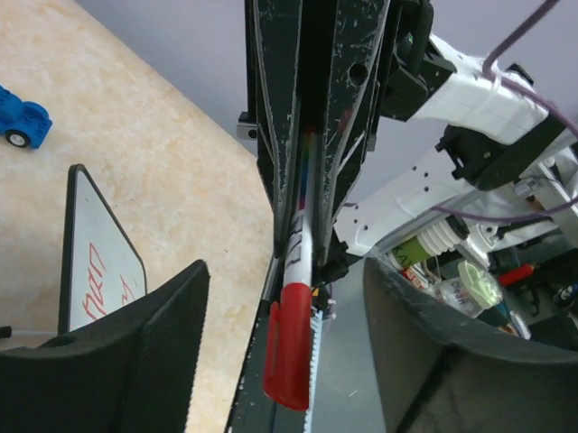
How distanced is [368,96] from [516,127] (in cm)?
31.1

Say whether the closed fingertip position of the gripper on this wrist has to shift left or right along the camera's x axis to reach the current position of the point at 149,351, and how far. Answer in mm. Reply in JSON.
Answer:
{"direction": "left", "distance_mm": 29}

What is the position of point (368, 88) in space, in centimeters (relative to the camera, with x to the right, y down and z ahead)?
(3.7, -6.1, 18.5)

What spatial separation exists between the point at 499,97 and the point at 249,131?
27.8 cm

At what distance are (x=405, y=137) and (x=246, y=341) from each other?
1.789ft

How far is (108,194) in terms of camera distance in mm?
531

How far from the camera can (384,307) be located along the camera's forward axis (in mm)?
116

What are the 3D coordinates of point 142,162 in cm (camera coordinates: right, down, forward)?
(-23.0, -8.4, 60.7)

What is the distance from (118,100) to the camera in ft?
2.117

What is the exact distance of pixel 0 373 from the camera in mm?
44

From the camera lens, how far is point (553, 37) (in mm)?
676

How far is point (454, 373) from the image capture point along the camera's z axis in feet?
0.224

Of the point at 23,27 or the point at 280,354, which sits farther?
the point at 23,27

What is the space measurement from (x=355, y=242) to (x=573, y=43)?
0.531 meters

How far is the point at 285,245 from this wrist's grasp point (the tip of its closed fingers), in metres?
0.015

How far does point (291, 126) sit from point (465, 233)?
2.908 feet

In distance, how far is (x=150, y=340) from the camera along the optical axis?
0.084 meters

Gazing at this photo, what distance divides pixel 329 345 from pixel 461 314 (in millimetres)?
621

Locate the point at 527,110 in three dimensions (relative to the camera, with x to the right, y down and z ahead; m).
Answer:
(0.246, -0.109, 0.400)

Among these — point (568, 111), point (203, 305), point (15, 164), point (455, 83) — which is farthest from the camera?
point (568, 111)

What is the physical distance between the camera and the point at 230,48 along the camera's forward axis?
77.0 cm

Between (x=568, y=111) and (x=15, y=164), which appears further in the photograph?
(x=568, y=111)

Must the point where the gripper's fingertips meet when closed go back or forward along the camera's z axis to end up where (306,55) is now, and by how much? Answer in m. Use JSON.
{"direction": "forward", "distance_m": 0.021}

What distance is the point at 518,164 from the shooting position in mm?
456

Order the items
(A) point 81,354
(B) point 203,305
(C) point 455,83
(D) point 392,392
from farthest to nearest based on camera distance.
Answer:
(C) point 455,83 > (B) point 203,305 > (D) point 392,392 > (A) point 81,354

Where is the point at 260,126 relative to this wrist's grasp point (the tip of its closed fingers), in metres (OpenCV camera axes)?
(-0.014, -0.066, 0.054)
